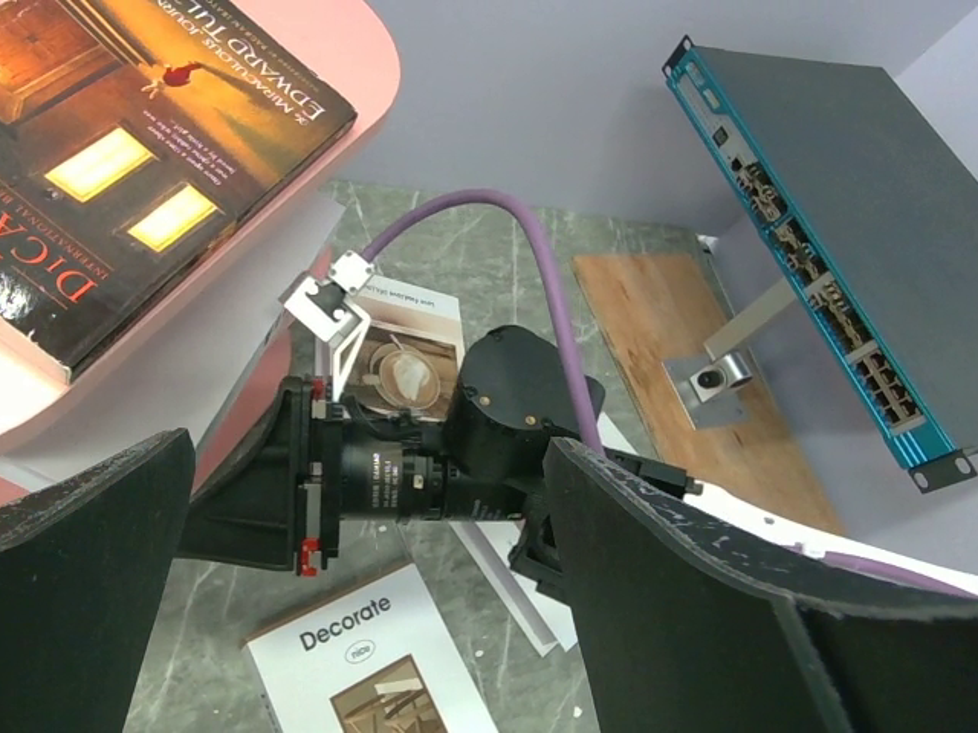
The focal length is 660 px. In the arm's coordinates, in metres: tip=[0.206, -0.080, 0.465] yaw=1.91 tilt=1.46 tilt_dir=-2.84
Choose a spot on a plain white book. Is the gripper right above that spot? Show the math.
Plain white book: at (361, 671)
Spot straight below the gripper: (184, 688)
Error right in the picture ≈ 0.130 m
Error up in the picture ≈ 0.014 m
Picture right, in the arm's axes = (cos(yaw), sin(yaw)) = (cos(1.91), sin(1.91)) = (-0.333, 0.943)
Picture up, in the arm's axes = (-sin(yaw), cos(yaw)) = (-0.943, -0.333)
Move = error right × picture right + error up × picture up = 0.130 × (-0.333, 0.943) + 0.014 × (-0.943, -0.333) = (-0.056, 0.118) m
Target = tip + move = (0.206, -0.080) + (-0.056, 0.118) = (0.150, 0.038) m
Distance to move = √((-0.056)² + 0.118²) = 0.131 m
Lined up (within 0.02 m)? 0.131 ≥ 0.02, so no
